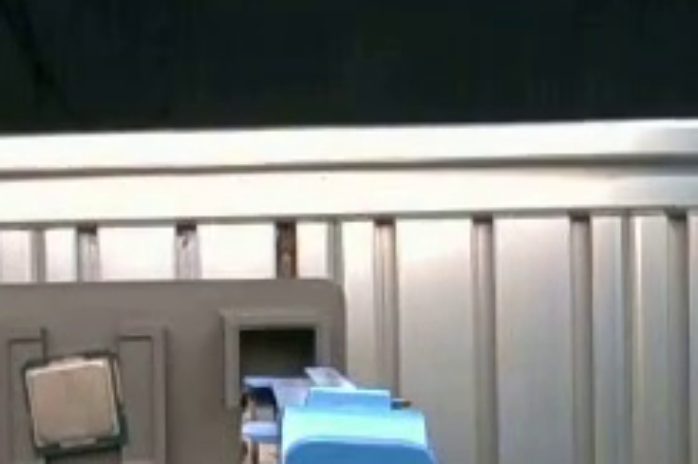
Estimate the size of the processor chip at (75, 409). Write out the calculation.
Actual size ≈ 3.7 cm
Endpoints: (69, 356), (80, 452)
Apparent size = sqrt((80 - 69)^2 + (452 - 356)^2) = 97 px
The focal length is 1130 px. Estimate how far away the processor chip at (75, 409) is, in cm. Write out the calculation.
Distance from the camera = focal length * actual size / apparent size = 1130 * 3.7 / 97 = 43.1 cm
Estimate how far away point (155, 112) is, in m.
1.272
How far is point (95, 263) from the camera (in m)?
0.455
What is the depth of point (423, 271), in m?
0.456
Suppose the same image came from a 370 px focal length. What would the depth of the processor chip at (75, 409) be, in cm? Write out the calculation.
Distance from the camera = focal length * actual size / apparent size = 370 * 3.7 / 97 = 14.1 cm
